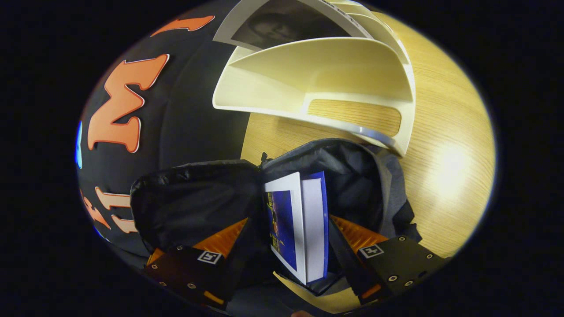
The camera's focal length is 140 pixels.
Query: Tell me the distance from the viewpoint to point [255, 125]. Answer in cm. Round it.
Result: It's about 48 centimetres away.
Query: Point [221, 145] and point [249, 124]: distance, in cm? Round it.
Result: About 14 centimetres, straight-line.
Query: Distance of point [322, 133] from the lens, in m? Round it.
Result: Maybe 0.26 metres.
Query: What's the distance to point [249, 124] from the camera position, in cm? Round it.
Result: Depth: 52 centimetres.
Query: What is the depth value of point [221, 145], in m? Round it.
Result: Approximately 0.50 metres.
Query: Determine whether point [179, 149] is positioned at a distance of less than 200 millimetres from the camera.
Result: No.
